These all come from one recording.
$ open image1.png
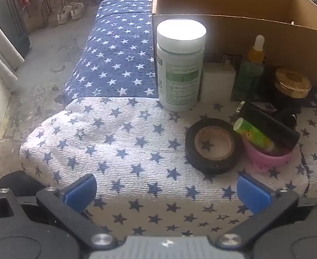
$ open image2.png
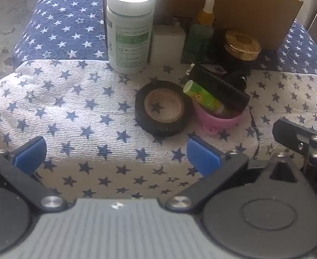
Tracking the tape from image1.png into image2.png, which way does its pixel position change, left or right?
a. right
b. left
b
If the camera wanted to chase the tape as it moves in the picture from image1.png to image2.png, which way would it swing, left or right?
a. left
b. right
a
